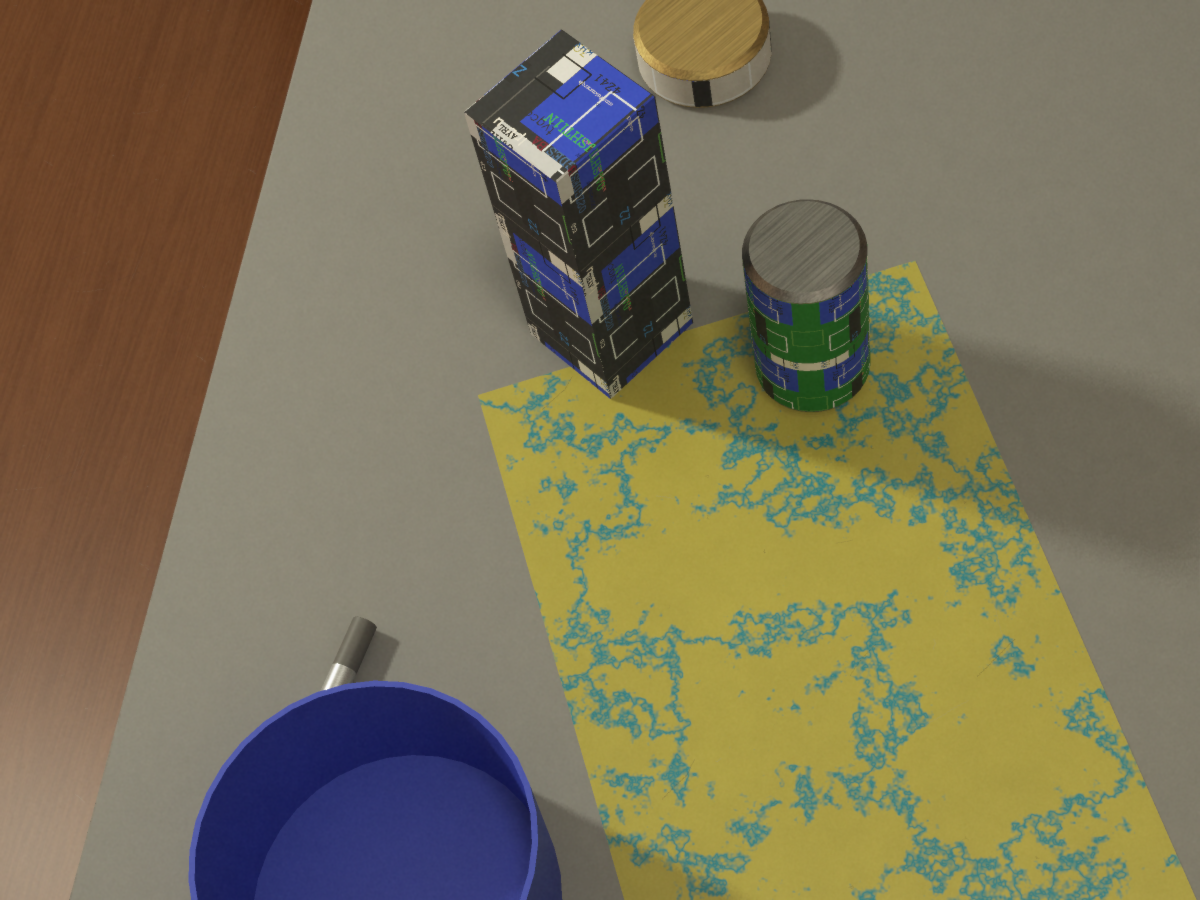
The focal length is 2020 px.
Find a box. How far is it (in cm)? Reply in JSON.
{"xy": [584, 210], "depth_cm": 102.6}
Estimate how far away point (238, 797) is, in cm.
101.3
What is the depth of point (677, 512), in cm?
113.4
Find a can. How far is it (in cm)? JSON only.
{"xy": [702, 49], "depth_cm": 124.7}
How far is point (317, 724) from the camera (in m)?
1.026
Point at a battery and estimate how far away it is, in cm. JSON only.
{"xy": [350, 653], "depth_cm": 110.3}
